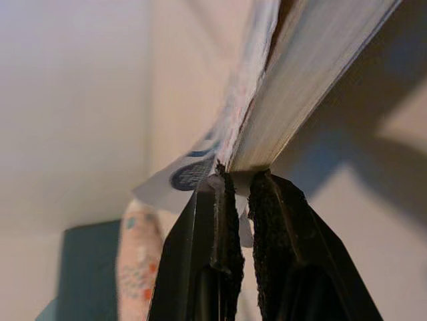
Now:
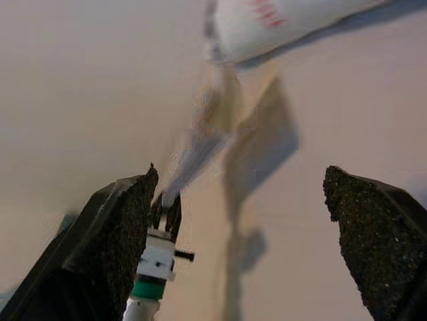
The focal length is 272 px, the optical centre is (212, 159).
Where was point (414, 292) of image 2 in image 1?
on the gripper
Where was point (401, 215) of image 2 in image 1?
on the gripper
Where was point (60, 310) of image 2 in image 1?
on the gripper
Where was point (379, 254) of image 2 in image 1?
on the gripper
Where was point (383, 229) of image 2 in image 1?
on the gripper
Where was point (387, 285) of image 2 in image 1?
on the gripper
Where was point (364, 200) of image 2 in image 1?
on the gripper
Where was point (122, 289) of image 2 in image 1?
on the gripper
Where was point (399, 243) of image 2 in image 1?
on the gripper
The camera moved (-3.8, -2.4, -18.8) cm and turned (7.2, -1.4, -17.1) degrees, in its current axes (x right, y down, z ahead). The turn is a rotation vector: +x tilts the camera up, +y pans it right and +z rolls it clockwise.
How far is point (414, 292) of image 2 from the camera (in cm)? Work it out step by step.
Same point in image 1: it moves with the camera, so can't triangulate
Depth by eye: about 6.0 cm
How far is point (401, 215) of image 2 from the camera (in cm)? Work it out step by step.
Same point in image 1: it moves with the camera, so can't triangulate
Depth by eye: about 6.6 cm
